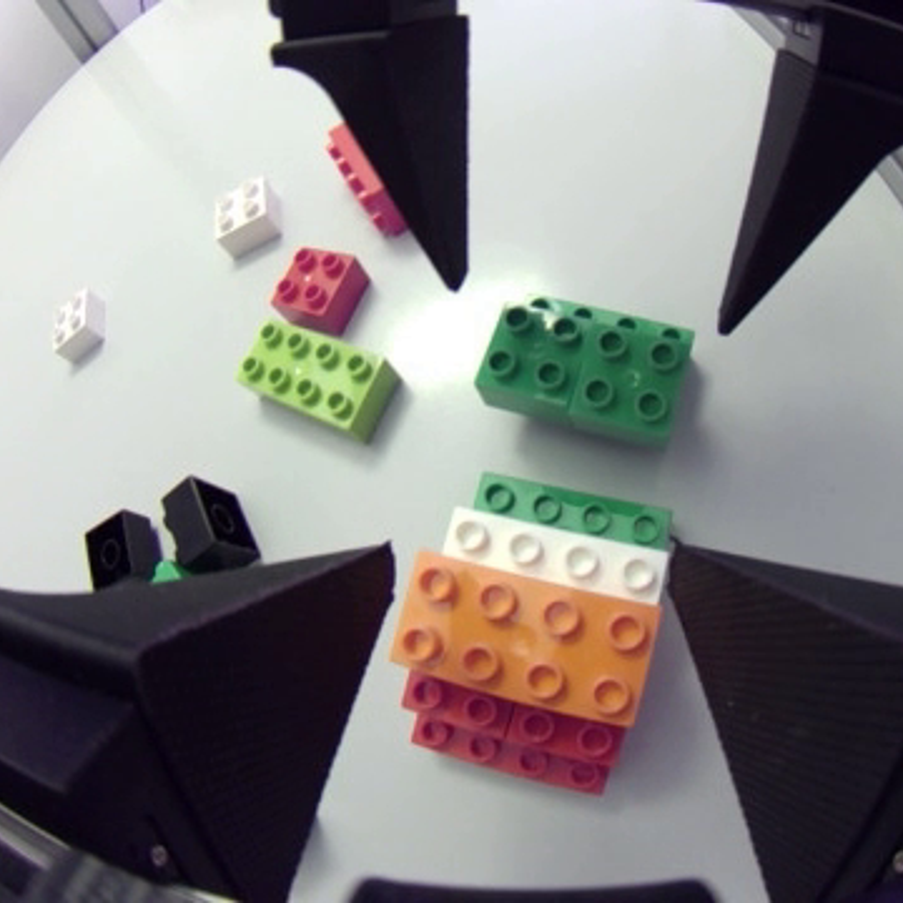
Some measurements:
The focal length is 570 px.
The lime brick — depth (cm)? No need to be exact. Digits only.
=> 21
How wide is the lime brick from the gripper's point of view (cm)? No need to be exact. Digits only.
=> 3
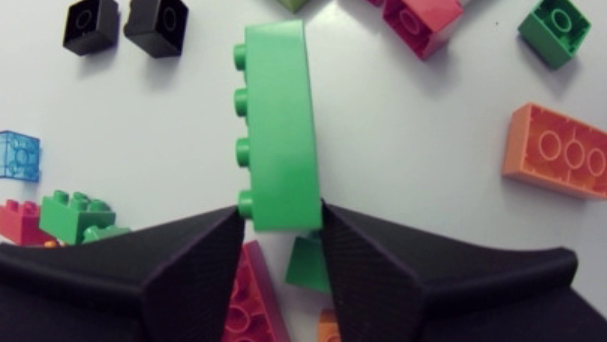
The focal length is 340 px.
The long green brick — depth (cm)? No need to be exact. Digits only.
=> 11
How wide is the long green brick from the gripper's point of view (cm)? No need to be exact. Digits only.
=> 2
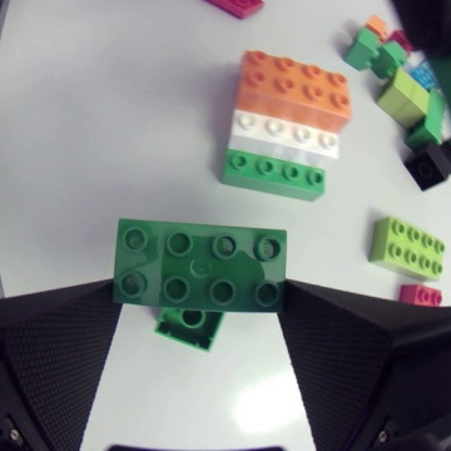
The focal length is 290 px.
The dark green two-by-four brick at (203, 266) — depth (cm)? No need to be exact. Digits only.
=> 11
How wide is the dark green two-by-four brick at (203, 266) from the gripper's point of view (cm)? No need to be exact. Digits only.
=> 3
